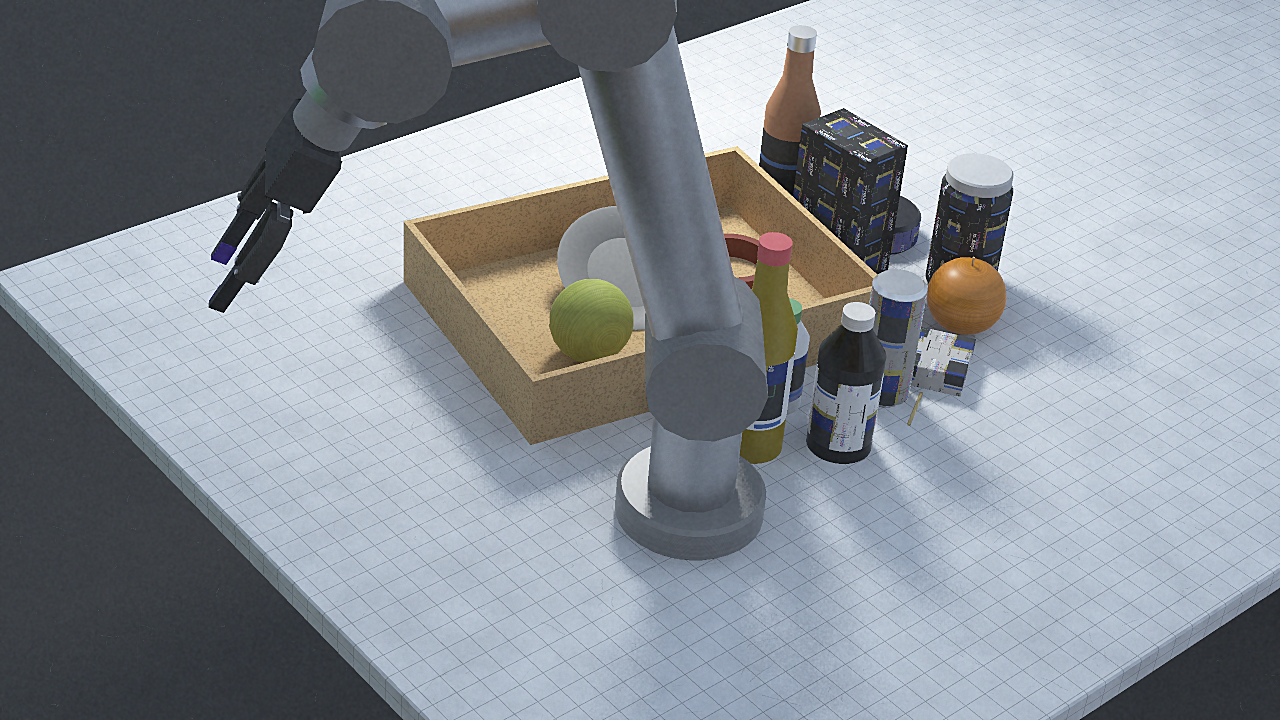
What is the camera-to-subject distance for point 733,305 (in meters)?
1.762

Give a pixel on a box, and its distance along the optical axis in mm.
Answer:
(852, 182), 2170 mm

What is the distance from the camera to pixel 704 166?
1.692m

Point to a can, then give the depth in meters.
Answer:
(898, 329), 2.009 meters

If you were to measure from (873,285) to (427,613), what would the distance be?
0.542 m

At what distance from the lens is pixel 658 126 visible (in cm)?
163.7

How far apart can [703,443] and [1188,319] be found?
67.9 cm

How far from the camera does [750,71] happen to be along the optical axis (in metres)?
2.618

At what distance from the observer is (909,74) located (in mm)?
2639

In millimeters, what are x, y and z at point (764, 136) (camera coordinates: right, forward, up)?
(135, 2272, 242)

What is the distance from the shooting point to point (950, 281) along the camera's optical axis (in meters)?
2.140

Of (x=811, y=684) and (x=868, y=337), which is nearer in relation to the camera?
(x=811, y=684)

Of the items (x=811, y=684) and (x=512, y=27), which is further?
(x=811, y=684)

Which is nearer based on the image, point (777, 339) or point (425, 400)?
point (777, 339)

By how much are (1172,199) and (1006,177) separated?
36.0 centimetres

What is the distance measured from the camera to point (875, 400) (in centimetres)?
196.2

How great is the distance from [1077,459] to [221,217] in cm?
94.2

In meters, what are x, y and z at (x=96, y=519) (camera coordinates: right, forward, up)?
(-0.785, 3.027, -0.230)

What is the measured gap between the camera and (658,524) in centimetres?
185.1
